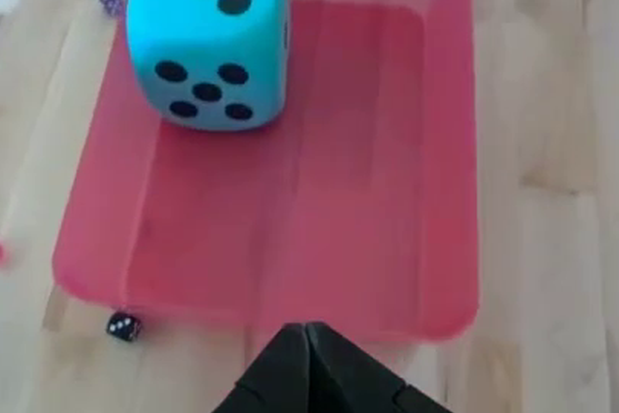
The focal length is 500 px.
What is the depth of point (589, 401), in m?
0.250
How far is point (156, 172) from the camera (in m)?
0.307
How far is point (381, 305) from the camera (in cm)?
27.2
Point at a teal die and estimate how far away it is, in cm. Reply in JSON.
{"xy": [207, 19], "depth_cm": 24.0}
